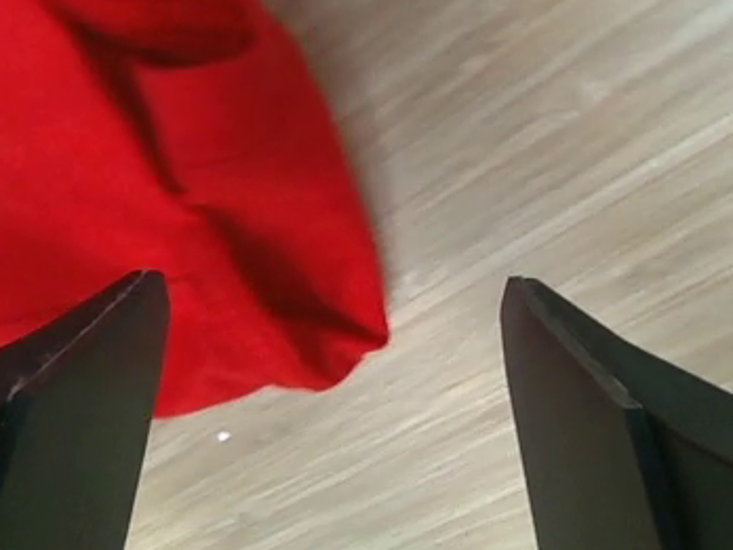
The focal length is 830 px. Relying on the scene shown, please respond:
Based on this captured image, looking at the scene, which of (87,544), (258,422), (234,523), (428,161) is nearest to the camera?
(87,544)

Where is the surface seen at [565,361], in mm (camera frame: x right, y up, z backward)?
(26, -11, -109)

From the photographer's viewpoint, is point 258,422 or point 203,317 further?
point 258,422

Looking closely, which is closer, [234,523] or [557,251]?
[557,251]

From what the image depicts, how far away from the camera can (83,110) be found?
0.19 m

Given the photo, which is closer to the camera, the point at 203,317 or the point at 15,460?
the point at 15,460

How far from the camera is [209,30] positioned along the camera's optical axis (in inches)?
6.94

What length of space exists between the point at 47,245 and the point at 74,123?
3.7 centimetres

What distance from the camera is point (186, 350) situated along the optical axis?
0.695 feet

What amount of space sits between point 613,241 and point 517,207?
0.079ft

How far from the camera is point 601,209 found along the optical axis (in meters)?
0.19

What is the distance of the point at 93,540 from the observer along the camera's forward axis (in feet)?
0.36

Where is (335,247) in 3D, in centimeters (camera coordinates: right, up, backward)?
(-0.7, 0.7, -19.9)

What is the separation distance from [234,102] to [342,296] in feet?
0.18

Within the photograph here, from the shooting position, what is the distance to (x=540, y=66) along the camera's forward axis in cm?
17.9

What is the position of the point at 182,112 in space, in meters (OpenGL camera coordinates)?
(-0.041, 0.036, -0.179)

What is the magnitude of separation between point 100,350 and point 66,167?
0.346 ft

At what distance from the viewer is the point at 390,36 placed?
0.18 meters

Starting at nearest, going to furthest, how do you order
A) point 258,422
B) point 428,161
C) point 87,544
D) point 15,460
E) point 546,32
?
1. point 15,460
2. point 87,544
3. point 546,32
4. point 428,161
5. point 258,422

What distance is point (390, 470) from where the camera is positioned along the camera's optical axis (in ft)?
0.81

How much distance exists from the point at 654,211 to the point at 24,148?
0.15 meters

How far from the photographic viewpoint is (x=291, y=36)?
18.1cm

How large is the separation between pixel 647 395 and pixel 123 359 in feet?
0.24
